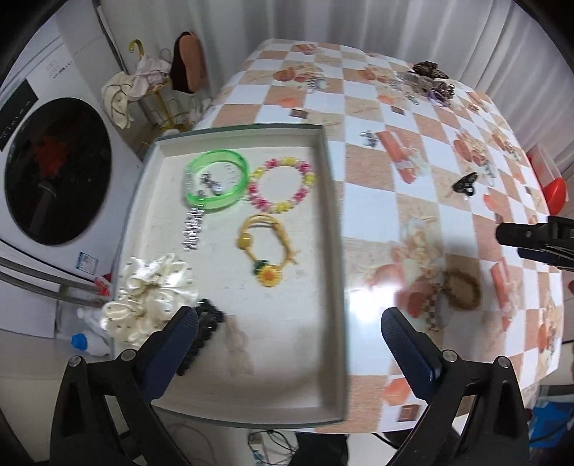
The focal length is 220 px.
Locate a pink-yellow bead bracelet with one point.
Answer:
[282, 184]

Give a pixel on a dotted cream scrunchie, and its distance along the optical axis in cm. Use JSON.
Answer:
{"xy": [153, 290], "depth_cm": 17.2}

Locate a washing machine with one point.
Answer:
(53,172)

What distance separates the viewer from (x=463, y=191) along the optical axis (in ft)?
0.785

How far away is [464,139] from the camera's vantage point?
285 millimetres

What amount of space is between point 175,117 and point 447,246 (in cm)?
124.5

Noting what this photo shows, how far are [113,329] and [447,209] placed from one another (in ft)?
1.265

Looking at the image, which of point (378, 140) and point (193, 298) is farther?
point (378, 140)

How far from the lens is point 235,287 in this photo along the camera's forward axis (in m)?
0.194

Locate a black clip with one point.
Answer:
[202, 333]

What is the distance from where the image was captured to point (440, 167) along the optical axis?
0.255 meters

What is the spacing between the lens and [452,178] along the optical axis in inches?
9.80

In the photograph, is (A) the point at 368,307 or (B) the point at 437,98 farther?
(B) the point at 437,98

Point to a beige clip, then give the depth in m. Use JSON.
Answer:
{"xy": [238, 344], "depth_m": 0.177}

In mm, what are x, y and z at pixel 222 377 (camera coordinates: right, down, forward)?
(-60, 120, 167)

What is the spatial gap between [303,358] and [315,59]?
54.9 centimetres

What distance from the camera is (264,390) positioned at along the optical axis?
0.165m

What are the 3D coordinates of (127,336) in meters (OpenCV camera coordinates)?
(-0.143, 0.081, 0.144)

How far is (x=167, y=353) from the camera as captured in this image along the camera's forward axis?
7.2 centimetres

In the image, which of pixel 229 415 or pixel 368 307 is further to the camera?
pixel 368 307

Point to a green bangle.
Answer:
(217,182)

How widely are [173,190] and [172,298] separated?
0.132 metres

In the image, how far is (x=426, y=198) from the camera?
236 millimetres
